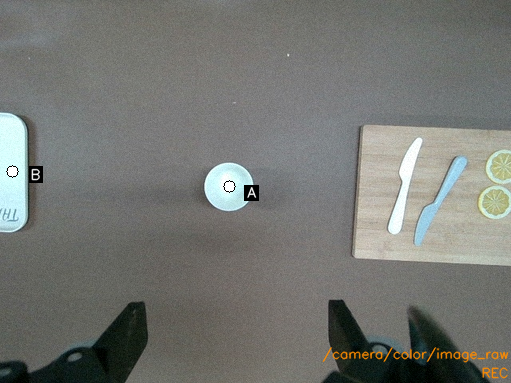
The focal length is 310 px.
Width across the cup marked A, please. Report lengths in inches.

My estimate is 3.1 inches.

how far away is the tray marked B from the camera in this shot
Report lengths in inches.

About 22.5 inches from the camera.

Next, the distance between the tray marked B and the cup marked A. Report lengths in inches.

Roughly 16.3 inches in a straight line.

